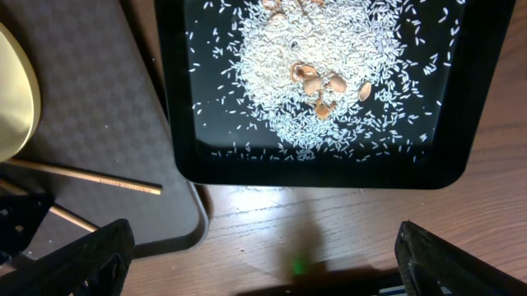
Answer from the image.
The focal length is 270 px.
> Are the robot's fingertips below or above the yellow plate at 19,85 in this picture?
below
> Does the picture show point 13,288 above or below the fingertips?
below
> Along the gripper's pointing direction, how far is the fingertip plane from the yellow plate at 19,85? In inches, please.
8.1
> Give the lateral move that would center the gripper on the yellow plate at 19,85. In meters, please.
0.255 to the left
